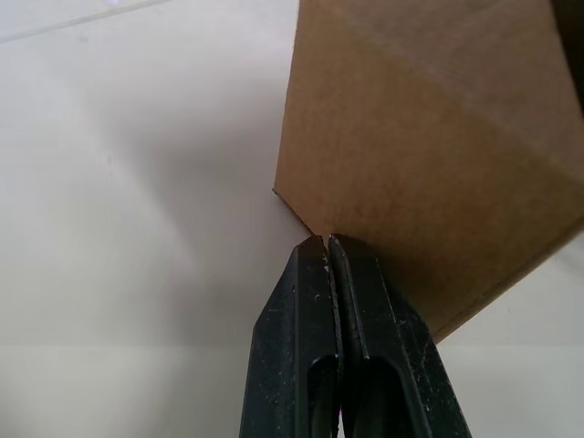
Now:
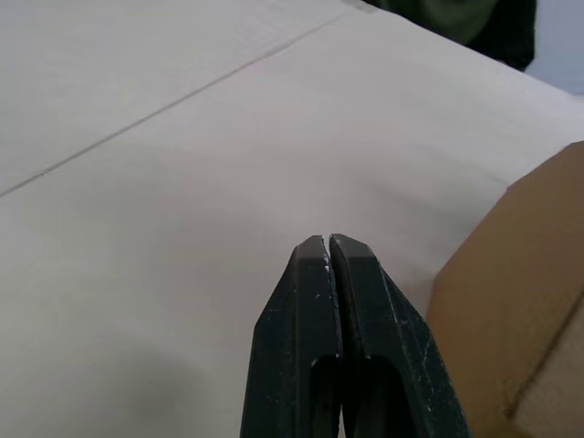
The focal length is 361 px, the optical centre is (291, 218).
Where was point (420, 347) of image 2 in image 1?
on the gripper
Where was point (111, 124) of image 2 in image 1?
out of view
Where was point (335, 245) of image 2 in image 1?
on the gripper
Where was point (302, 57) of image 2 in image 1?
out of view
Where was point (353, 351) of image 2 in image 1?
on the gripper
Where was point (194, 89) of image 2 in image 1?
out of view
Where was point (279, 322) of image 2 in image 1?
on the gripper
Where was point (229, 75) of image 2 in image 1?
out of view
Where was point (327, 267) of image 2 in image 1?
on the gripper
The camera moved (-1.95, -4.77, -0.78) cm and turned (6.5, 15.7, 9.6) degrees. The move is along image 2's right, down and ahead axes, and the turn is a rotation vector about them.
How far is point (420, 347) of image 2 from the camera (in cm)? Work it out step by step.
In image 1: it moves with the camera, so can't triangulate
Depth by eye ~ 6.0 cm
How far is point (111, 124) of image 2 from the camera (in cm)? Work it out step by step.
In image 1: out of view, so can't triangulate
Depth by eye ~ 20.9 cm
